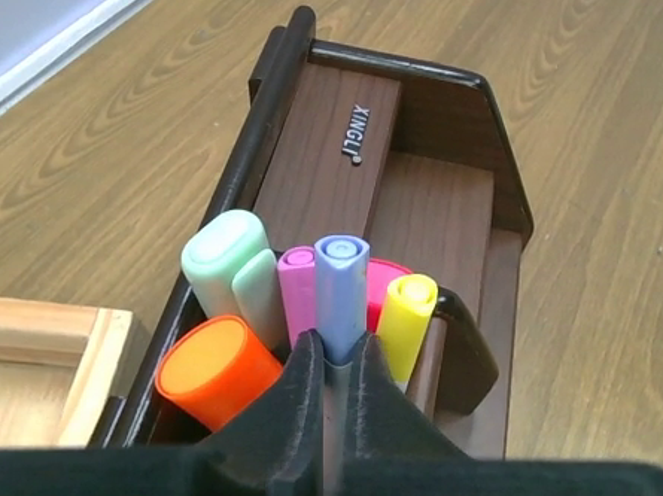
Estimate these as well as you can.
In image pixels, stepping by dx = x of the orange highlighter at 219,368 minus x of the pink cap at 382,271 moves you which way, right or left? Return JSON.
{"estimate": "left"}
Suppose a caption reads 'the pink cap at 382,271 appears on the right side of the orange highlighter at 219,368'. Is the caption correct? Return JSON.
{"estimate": "yes"}
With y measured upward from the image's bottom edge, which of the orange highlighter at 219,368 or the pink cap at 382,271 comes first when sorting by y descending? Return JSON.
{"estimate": "the pink cap"}
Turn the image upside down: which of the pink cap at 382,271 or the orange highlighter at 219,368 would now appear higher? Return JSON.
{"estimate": "the orange highlighter"}
